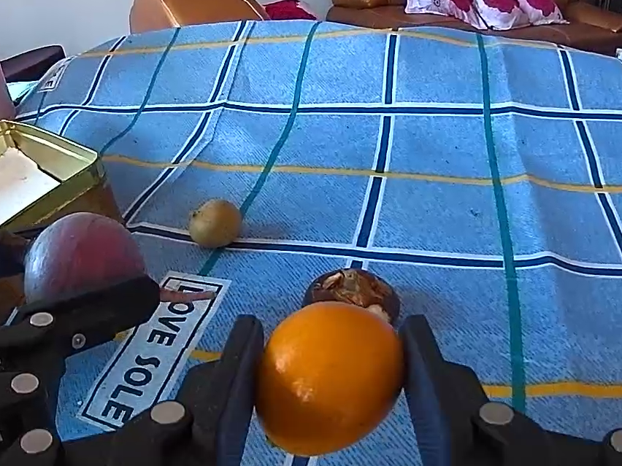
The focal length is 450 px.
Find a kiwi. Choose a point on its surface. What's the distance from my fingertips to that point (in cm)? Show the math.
Where the fingertips would meet: pixel (331, 335), depth: about 12.9 cm
Kiwi: pixel (214, 224), depth: about 23.3 cm
Forward = object depth - fingertip depth = 23.3 - 12.9 = 10.4 cm
Right of the fingertips: about -6.1 cm
Down from the fingertips: about -3.0 cm
Straight-line distance = sqrt(forward^2 + right^2 + down^2) = sqrt(10.4^2 + (-6.1)^2 + (-3.0)^2) = 12.4 cm
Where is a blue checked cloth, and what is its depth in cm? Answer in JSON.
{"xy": [604, 244], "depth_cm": 22.2}
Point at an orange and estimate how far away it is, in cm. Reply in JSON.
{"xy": [331, 363], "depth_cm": 9.4}
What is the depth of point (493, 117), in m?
0.322
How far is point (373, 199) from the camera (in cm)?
27.2
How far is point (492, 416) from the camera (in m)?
0.071
